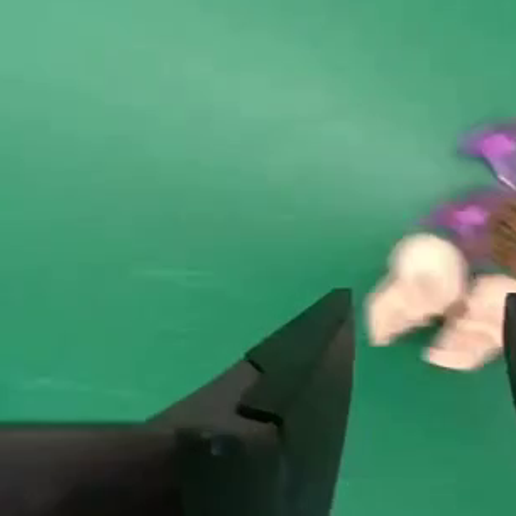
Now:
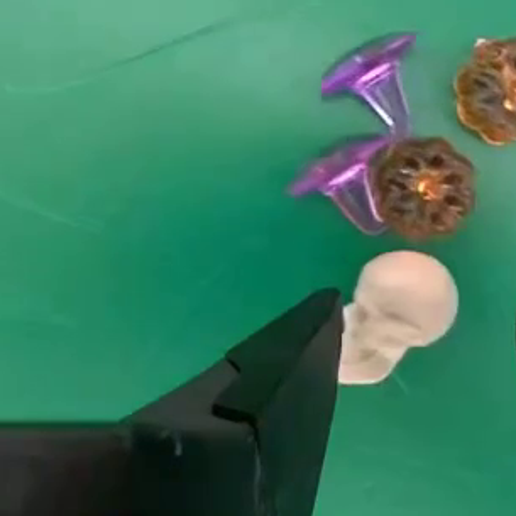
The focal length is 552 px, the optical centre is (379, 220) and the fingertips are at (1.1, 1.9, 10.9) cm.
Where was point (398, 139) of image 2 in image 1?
[511, 193]
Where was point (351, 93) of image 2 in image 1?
[478, 155]
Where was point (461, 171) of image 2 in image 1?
out of view
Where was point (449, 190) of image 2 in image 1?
out of view
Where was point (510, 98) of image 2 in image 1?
out of view
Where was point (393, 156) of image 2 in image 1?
[505, 203]
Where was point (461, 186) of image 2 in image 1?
out of view
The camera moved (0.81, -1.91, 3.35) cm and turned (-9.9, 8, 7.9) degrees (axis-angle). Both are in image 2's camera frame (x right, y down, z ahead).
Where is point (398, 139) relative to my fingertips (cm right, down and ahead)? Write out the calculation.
Match in image 1: (511, 193)
Lens distortion: small
Without the rotation = (511, 193) rotated by (9.9, -8, -7.9) degrees = (423, 85)
Parallax in y = 85 - 139 = -54 px
Pixels from centre = 85 - 220 = -135 px
Depth = (focal length * move down - pixels from centre * move ahead) / parallax = (552 * (-1.91) - (-135) * 3.35) / (-54) = (-1054.32 - (-452.25)) / (-54) = -602.07 / (-54) = 11.1 cm
Right of the camera = (x - centre x) * depth / focal length = (398 - 379) * 11.1 / 552 = 0.4 cm
Down from the camera = (y - centre y) * depth / focal length = (139 - 220) * 11.1 / 552 = -1.6 cm
From the fingertips = (right, down, depth) - fingertips = (0.4, -1.6, 11.1) - (1.1, 1.9, 10.9) = (-0.7, -3.5, 0.2) cm
Between the fingers? no
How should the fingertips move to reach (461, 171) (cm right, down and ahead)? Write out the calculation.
Match in image 1: out of view, so can't triangulate
Depth by eye ~ 11.4 cm
Right of the camera = (x - centre x) * depth / focal length = (461 - 379) * 11.4 / 552 = 1.7 cm
Down from the camera = (y - centre y) * depth / focal length = (171 - 220) * 11.4 / 552 = -1.0 cm
From the fingertips = (right, down, depth) - fingertips = (1.7, -1.0, 11.4) - (1.1, 1.9, 10.9) = (0.6, -2.9, 0.5) cm
Between the fingers? no
